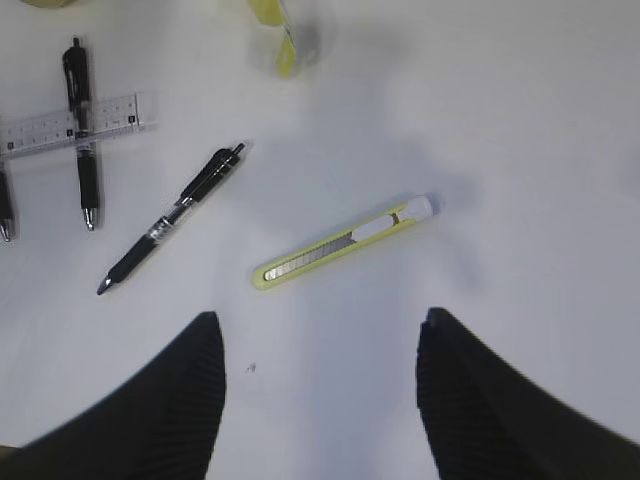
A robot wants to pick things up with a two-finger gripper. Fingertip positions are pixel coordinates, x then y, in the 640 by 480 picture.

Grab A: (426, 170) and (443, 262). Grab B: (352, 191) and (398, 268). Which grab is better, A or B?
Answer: B

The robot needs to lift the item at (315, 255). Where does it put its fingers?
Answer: [[303, 210], [342, 295]]

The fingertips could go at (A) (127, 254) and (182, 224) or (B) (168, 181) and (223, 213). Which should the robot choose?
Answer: B

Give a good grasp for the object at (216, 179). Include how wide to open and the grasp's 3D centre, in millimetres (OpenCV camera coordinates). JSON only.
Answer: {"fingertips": [[157, 205], [188, 236]], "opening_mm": 33, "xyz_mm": [-105, 0, 348]}

